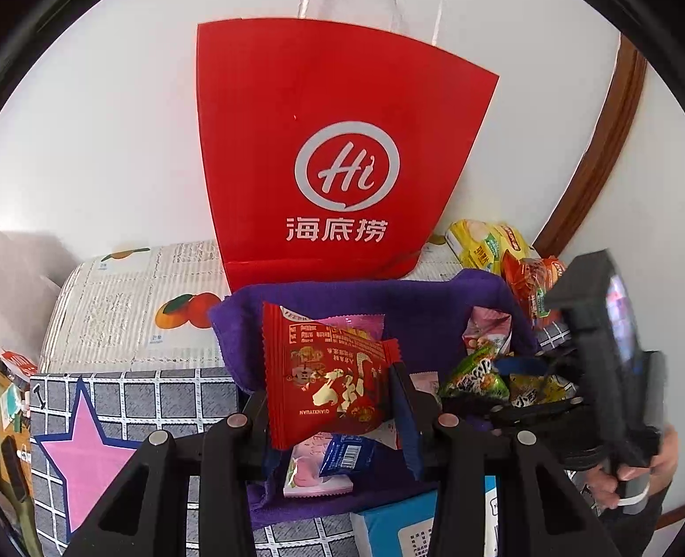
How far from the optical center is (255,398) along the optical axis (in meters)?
0.085

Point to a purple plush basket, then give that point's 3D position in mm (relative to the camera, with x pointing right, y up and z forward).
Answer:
(346, 298), at (4, -20, 273)

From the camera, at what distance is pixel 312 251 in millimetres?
266

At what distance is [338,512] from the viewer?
135 millimetres

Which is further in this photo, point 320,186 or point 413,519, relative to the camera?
point 320,186

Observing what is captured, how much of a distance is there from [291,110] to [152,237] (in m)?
0.282

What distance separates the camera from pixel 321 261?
279 mm

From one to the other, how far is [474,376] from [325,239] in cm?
18.9

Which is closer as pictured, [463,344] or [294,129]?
[294,129]

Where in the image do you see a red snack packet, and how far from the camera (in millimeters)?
(324, 372), 88 millimeters

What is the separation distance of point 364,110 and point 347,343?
0.157 metres

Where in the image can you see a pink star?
[86, 457]

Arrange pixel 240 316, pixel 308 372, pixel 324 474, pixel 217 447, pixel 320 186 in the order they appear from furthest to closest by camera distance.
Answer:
pixel 240 316
pixel 320 186
pixel 324 474
pixel 308 372
pixel 217 447

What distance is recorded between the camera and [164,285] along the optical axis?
0.280 meters

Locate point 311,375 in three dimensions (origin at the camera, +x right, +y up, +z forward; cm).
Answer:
(-1.1, -3.2, 8.6)

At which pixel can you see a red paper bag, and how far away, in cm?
(337,139), 17.8 cm

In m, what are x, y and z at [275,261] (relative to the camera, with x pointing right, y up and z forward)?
(-0.067, 0.017, 0.268)

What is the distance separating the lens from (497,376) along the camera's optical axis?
0.208 meters

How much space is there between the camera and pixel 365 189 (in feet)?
0.720

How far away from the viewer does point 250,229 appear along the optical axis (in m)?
0.230

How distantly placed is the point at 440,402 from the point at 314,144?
0.803 feet
